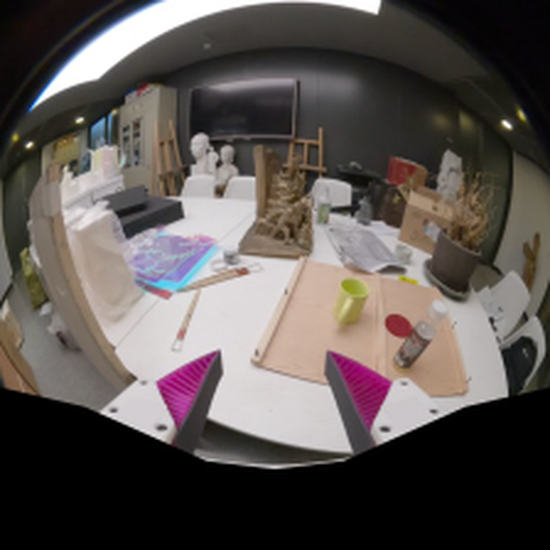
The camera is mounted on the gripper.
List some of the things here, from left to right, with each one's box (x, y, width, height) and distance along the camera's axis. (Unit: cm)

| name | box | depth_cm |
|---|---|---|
| black box | [103, 187, 44, 29] | 88.8 |
| black box | [118, 196, 66, 42] | 94.8 |
| purple blue paper | [130, 231, 89, 61] | 66.6 |
| wooden handled tool | [179, 263, 84, 29] | 67.1 |
| wall mounted television | [189, 79, 108, 61] | 202.7 |
| white plaster bust | [192, 133, 27, 44] | 226.2 |
| white plaster bust | [216, 145, 22, 47] | 244.9 |
| wooden drawing board | [253, 260, 214, 138] | 50.4 |
| newspaper | [327, 221, 78, 52] | 87.9 |
| green mug | [334, 277, 37, 47] | 55.5 |
| red round lid | [385, 314, 27, 25] | 52.2 |
| brown plant pot | [430, 231, 51, 61] | 59.9 |

